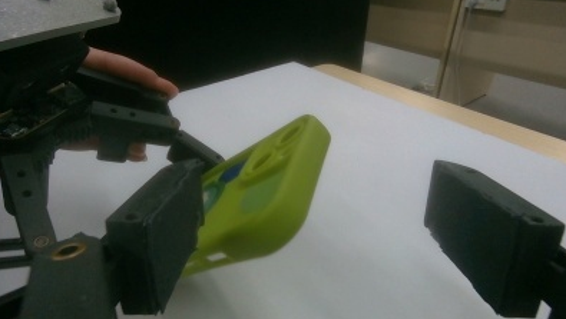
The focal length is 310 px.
**For this image, determine the depth of the spot at pixel 85,209.**
30.1 cm

**Identify whichever of the spot at pixel 204,268 and the spot at pixel 476,162 lies farther from the camera.**
the spot at pixel 476,162

**At what distance from the camera does the case near 270,192 appear?**
11.1 cm

**Please tell me the depth of the spot at pixel 92,15 as seen from the camera.**
13.3 cm

**What depth would a depth sensor at the camera report for the spot at pixel 470,95?**
187.6 cm

